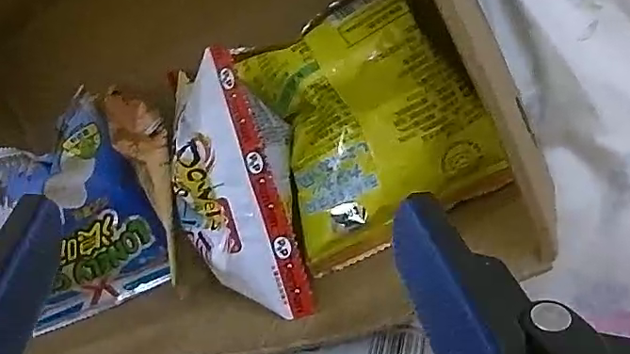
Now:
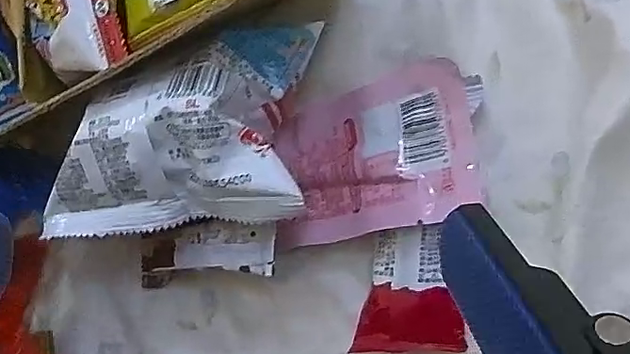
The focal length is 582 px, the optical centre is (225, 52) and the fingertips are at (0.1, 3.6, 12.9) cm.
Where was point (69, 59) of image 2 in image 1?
[240, 288]
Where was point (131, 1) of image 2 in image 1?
[309, 220]
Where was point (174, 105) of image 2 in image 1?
out of view
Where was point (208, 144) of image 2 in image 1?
out of view
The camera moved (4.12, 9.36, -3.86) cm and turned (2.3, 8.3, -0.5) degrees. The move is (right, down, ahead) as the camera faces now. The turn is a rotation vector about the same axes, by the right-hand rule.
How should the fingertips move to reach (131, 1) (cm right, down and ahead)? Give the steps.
Match in image 1: (309, 220)
Lens distortion: small
Without the rotation = (309, 220) rotated by (-2.3, -8.3, 0.5) degrees = (223, 244)
Disparity in y = 244 − 1 = 243 px
Pixels from centre = 244 − 52 = 192 px
Depth = (focal length × move down − pixels from centre × move ahead) ÷ disparity = (582 × 9.36 − 192 × (-3.86)) ÷ 243 = (5447.52 − (-741.12)) ÷ 243 = 6188.64 ÷ 243 = 25.5 cm
Right of the camera = (x − centre x) × depth ÷ focal length = (131 − 225) × 25.5 ÷ 582 = -4.1 cm
Down from the camera = (y − centre y) × depth ÷ focal length = (1 − 52) × 25.5 ÷ 582 = -2.2 cm
Offset = (right, down, depth) − fingertips = (-4.1, -2.2, 25.5) − (0.1, 3.6, 12.9) = (-4.2, -5.8, 12.6) cm
Would closing now pinch that exact spot? no
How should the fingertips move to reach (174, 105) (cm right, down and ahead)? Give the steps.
Match in image 1: out of view, so can't triangulate
Estimated depth ≈ 19.6 cm
Right of the camera = (x − centre x) × depth ÷ focal length = (174 − 225) × 19.6 ÷ 582 = -1.7 cm
Down from the camera = (y − centre y) × depth ÷ focal length = (105 − 52) × 19.6 ÷ 582 = 1.8 cm
Offset = (right, down, depth) − fingertips = (-1.7, 1.8, 19.6) − (0.1, 3.6, 12.9) = (-1.8, -1.8, 6.7) cm
Would closing now pinch that exact spot? no
